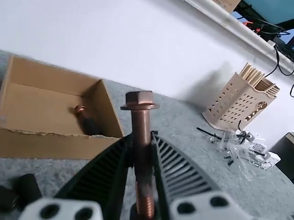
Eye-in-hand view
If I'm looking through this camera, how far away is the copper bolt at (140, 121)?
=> Estimated at 118 millimetres.
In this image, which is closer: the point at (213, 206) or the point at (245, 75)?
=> It looks like the point at (213, 206) is nearer.
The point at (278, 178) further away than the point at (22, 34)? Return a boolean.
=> True
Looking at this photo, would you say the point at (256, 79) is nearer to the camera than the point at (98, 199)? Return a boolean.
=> False
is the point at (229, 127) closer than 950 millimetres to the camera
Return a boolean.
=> True
